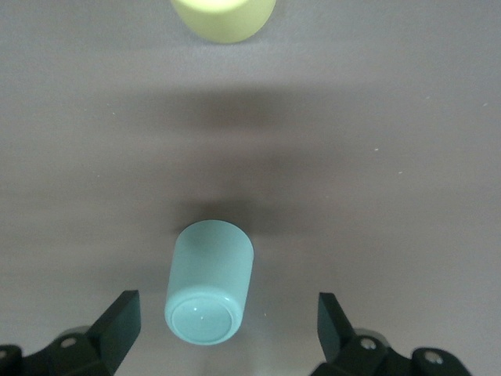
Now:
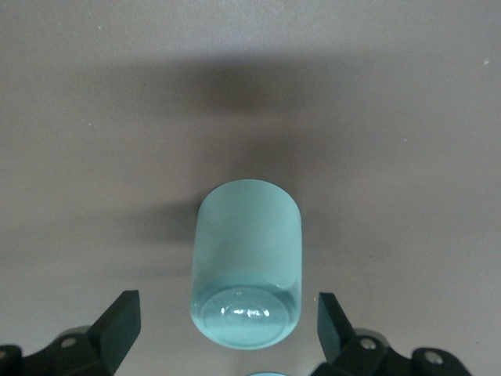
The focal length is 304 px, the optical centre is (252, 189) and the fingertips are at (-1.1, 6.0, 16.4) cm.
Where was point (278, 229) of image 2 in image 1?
[232, 257]
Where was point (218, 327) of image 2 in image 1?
[183, 327]
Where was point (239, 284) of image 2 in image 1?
[201, 296]
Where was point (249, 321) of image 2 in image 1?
[206, 322]
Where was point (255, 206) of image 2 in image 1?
[218, 240]
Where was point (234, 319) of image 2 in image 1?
[195, 321]
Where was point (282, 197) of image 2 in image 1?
[238, 233]
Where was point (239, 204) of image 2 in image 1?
[206, 238]
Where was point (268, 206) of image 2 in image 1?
[228, 240]
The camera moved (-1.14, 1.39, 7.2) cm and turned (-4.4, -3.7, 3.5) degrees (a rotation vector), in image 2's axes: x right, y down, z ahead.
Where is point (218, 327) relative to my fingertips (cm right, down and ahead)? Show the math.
Same point in image 1: (183, 327)
Lens distortion: small
With the camera's turn undone = (183, 327) rotated by (4.4, 3.7, -3.5) degrees = (213, 302)
Disparity in y = 302 - 327 = -25 px
Pixels from centre = 302 - 189 = 113 px
Depth = (focal length × move down - pixels from centre × move ahead) / disparity = (304 × 1.39 - 113 × 7.2) / (-25) = (422.56 - 813.6) / (-25) = -391.04 / (-25) = 15.6 cm
Right of the camera = (x - centre x) × depth / focal length = (218 - 252) × 15.6 / 304 = -1.7 cm
Down from the camera = (y - centre y) × depth / focal length = (327 - 189) × 15.6 / 304 = 7.1 cm
From the fingertips = (right, down, depth) - fingertips = (-1.7, 7.1, 15.6) - (-1.1, 6.0, 16.4) = (-0.6, 1.1, -0.8) cm
Between the fingers? maybe
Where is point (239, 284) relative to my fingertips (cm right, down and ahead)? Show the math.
Same point in image 1: (201, 296)
Lens distortion: small, but the shift is too small to rely on once the turn is undone
Estimated depth ≈ 14.0 cm
Right of the camera = (x - centre x) × depth / focal length = (239 - 252) × 14.0 / 304 = -0.6 cm
Down from the camera = (y - centre y) × depth / focal length = (284 - 189) × 14.0 / 304 = 4.4 cm
From the fingertips = (right, down, depth) - fingertips = (-0.6, 4.4, 14.0) - (-1.1, 6.0, 16.4) = (0.5, -1.6, -2.4) cm
Between the fingers? no
